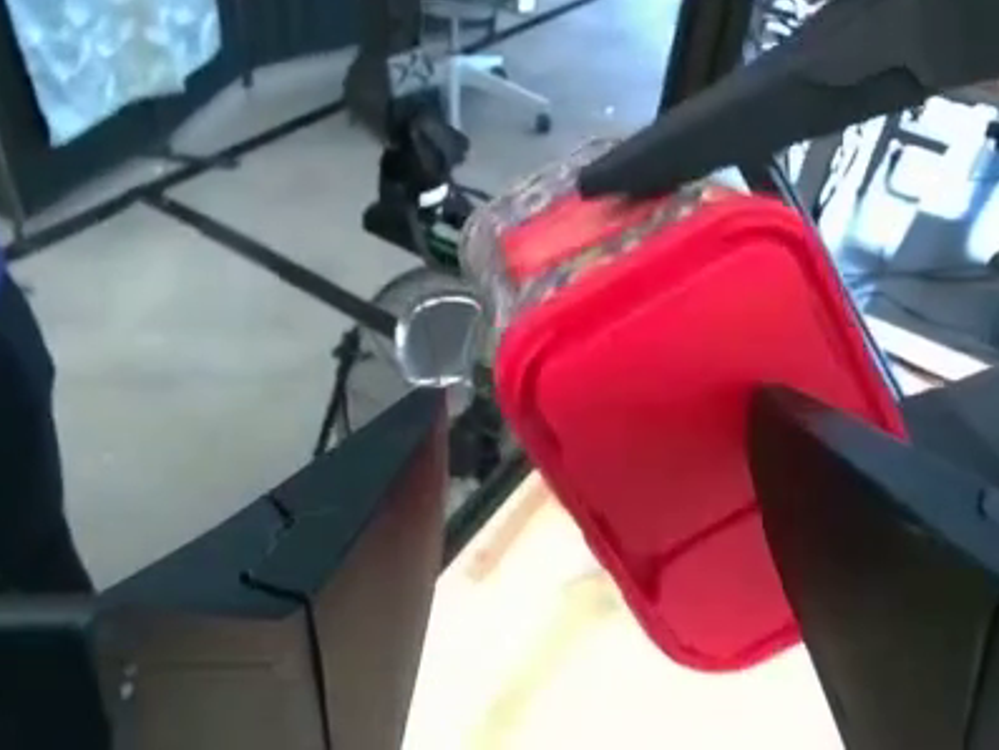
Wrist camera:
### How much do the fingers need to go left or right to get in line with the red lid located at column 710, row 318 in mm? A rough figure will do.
Right: 12 mm.

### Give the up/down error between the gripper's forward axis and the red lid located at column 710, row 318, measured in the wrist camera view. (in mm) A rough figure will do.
Up: 16 mm.

